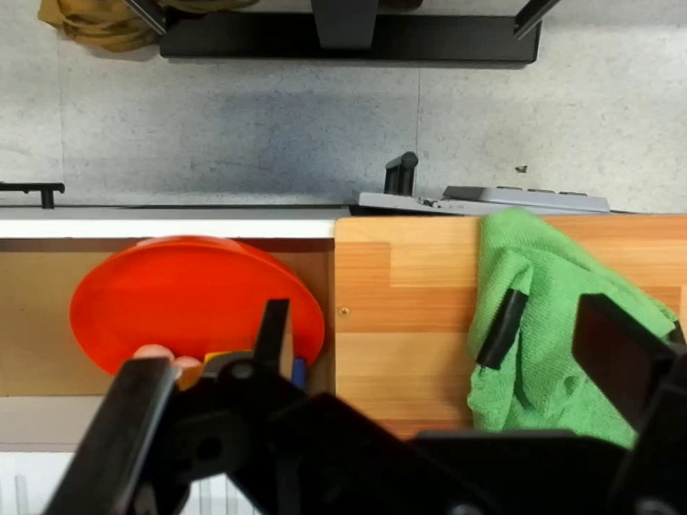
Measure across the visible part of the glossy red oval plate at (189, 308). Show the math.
Physical size: about 17.4 cm
Edge pixels: (69, 310), (312, 295)
Size in pixels = sqrt((312 - 69)^2 + (310 - 295)^2) = 243 px
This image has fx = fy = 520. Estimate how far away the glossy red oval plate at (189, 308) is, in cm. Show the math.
Depth = focal length * physical size / size in pixels = 520 * 17.4 / 243 = 37.2 cm
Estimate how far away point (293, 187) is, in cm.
93.4
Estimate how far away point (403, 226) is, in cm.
34.4
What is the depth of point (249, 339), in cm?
43.6
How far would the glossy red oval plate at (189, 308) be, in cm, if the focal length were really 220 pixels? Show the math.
Depth = focal length * physical size / size in pixels = 220 * 17.4 / 243 = 15.8 cm
